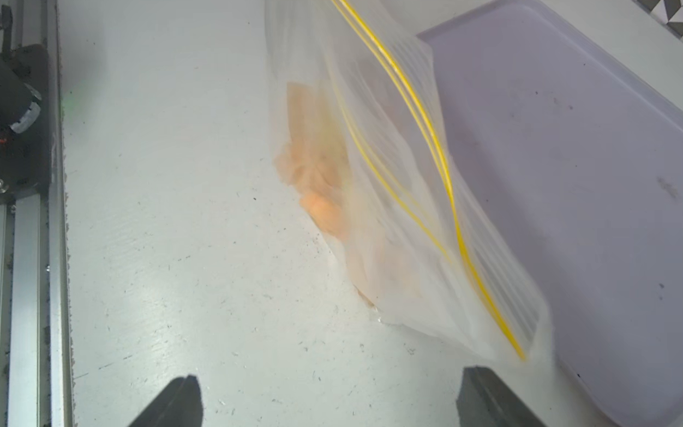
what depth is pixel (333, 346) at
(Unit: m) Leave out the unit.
0.290
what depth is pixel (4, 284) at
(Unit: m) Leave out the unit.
0.280
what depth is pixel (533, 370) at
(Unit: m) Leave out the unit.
0.297
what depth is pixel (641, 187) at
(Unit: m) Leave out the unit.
0.376
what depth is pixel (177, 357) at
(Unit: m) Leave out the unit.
0.274
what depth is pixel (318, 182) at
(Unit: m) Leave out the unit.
0.348
